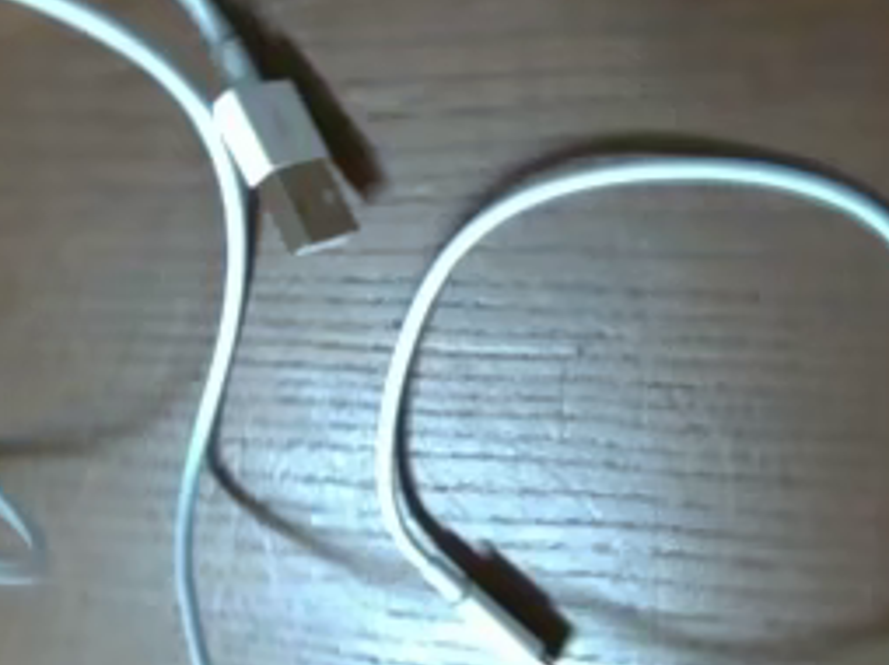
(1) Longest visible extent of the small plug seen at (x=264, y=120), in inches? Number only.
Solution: 1.1
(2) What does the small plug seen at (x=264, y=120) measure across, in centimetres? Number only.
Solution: 1.3
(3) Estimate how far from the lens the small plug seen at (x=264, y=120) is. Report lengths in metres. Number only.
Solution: 0.171
